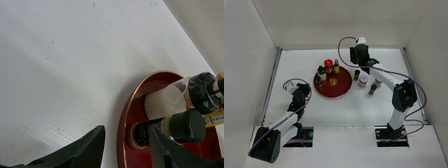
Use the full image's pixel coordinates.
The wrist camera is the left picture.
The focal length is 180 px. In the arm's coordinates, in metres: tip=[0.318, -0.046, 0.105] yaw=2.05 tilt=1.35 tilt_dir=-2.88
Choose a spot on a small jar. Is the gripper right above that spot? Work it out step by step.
Small jar: pixel (171, 128)
Where the gripper would land: (75, 143)
Offset right in the image ~ 0.072 m
Offset up in the image ~ 0.015 m
Image right, in the arm's axes = (cos(yaw), sin(yaw)) = (cos(2.05), sin(2.05)) = (-0.461, 0.887)
Image up, in the arm's axes = (-sin(yaw), cos(yaw)) = (-0.887, -0.461)
Move = offset right * image right + offset up * image up = 0.072 * (-0.461, 0.887) + 0.015 * (-0.887, -0.461) = (-0.046, 0.057) m
New position = tip + move = (0.318, -0.046) + (-0.046, 0.057) = (0.272, 0.011) m
Distance to move = sqrt((-0.046)**2 + 0.057**2) = 0.073 m
Lined up (within 0.02 m)? 0.073 >= 0.02, so no
